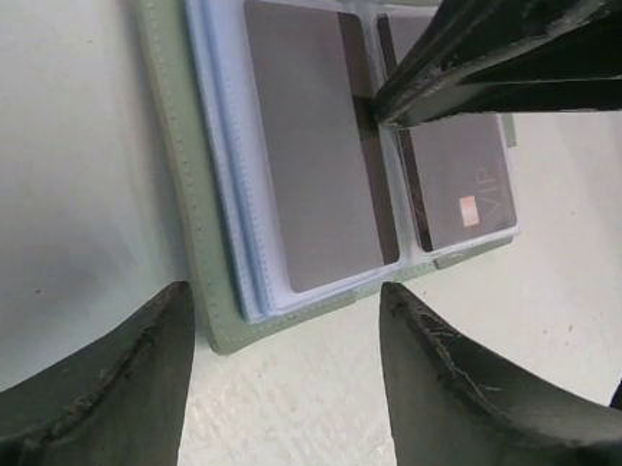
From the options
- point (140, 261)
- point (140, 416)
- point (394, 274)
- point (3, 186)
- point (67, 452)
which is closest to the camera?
point (67, 452)

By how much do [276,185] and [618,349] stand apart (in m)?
0.252

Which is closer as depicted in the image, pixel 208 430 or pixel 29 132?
pixel 29 132

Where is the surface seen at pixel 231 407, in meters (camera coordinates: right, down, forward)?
(-0.023, 0.049, 0.174)

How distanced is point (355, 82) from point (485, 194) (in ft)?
0.251

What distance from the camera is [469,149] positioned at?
0.797 feet

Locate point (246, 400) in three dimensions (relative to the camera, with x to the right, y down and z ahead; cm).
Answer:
(-1.9, 4.8, 17.8)

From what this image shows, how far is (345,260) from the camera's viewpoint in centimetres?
19.5

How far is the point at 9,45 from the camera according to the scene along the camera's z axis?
0.465 ft

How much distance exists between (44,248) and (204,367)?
5.4 cm

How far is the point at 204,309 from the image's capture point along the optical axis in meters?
0.169

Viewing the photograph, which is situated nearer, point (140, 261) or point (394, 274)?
point (140, 261)

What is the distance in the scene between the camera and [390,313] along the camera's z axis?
0.425ft

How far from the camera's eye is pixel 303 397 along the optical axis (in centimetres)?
19.2

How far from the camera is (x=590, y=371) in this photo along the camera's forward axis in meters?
0.320

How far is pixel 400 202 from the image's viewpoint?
216mm

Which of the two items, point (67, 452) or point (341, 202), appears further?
point (341, 202)

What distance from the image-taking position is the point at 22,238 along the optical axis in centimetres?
14.0

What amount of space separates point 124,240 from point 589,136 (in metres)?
0.279

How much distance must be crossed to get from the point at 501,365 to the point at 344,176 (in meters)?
0.112

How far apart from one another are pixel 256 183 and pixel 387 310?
6.2cm

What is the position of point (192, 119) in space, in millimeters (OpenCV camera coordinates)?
(-33, -32, 173)

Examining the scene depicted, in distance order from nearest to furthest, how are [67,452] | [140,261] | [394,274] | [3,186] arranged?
[67,452]
[3,186]
[140,261]
[394,274]
